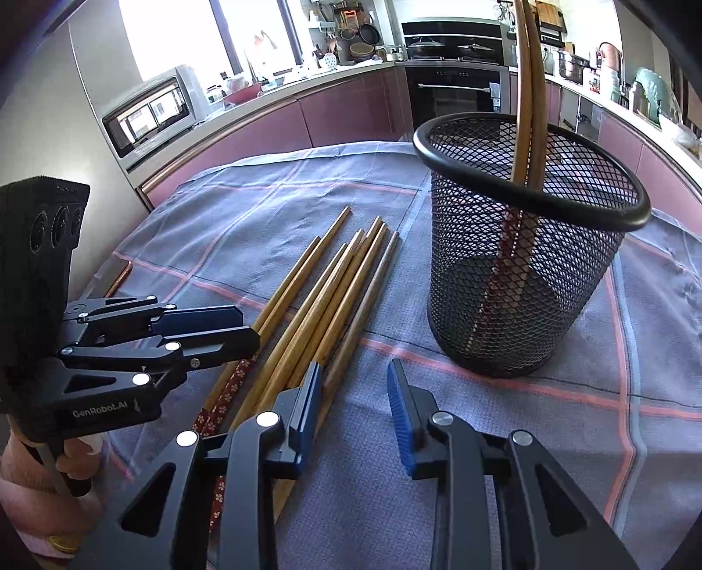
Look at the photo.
What's nearer the camera in this picture, the spot at pixel (264, 211) or the spot at pixel (445, 320)? Answer: the spot at pixel (445, 320)
I'd like to know which is nearer the camera: the spot at pixel (226, 212) or the spot at pixel (459, 377). Answer: the spot at pixel (459, 377)
Depth reading at the spot at pixel (391, 182)? Answer: about 0.229 m
For this photo, is the spot at pixel (316, 78) or the spot at pixel (157, 187) closer to the camera? Answer: the spot at pixel (157, 187)
If you stretched a string from the spot at pixel (264, 211) straight to the spot at pixel (226, 212), how long would it be? Answer: about 0.062 m
